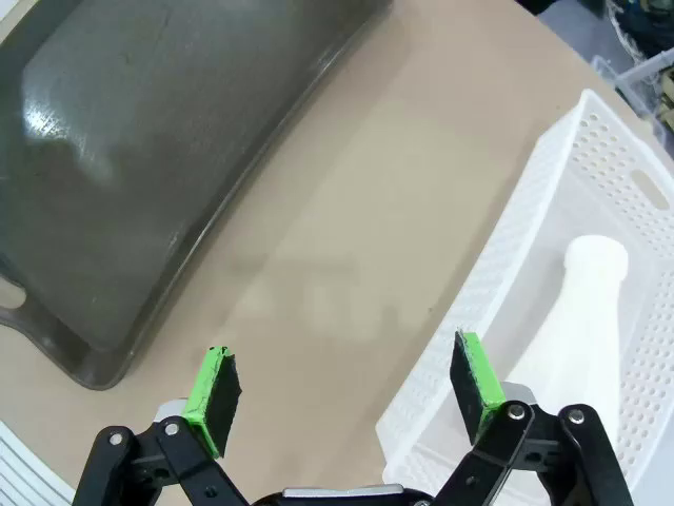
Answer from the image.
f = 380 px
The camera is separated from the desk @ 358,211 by 0.252 meters.
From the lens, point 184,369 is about 0.229 meters away.
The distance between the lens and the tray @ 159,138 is 0.232 meters.
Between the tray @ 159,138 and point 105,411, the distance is 0.194 meters.
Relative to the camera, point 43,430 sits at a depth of 0.207 meters.
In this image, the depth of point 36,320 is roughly 0.207 meters.
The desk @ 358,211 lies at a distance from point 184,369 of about 0.156 meters.
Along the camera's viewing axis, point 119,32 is 0.231 meters out.
